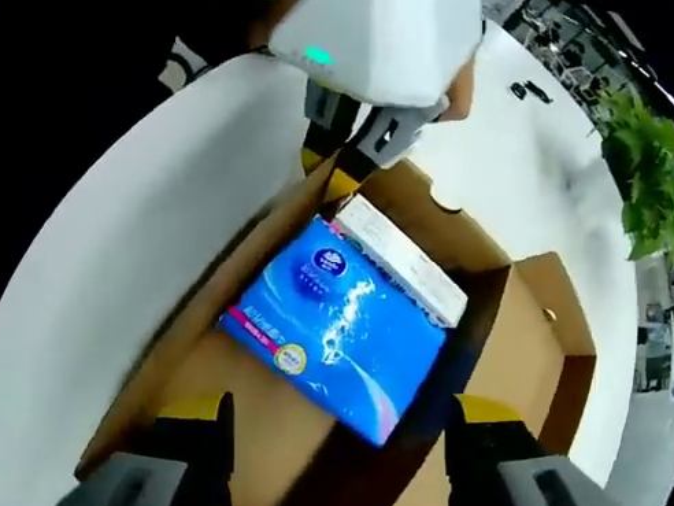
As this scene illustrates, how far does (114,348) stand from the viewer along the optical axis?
170 mm

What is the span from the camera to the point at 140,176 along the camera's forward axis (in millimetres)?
220

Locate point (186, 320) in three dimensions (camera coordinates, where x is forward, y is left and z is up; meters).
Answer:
(0.131, 0.077, -0.034)

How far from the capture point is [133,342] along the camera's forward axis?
178mm

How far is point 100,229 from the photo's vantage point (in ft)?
0.634

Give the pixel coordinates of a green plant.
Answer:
(643, 159)

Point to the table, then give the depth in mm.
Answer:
[88, 290], 175 mm

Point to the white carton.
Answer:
[400, 259]

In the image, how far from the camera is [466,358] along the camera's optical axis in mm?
172

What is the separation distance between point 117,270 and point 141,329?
5.5 centimetres

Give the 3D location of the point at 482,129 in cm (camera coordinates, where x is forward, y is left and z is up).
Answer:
(42.0, -25.0, 21.4)

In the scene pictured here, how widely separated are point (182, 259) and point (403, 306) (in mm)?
175

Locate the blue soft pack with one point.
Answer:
(334, 331)

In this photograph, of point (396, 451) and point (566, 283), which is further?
point (566, 283)

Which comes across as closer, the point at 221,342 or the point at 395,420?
the point at 395,420

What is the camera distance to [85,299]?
0.172 meters

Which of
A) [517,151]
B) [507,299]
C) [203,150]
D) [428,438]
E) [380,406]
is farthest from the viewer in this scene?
[517,151]

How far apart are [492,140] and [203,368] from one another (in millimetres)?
516

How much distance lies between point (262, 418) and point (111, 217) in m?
0.217

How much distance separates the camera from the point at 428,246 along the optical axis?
0.783 feet

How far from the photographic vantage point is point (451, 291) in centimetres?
20.0

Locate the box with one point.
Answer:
(163,365)
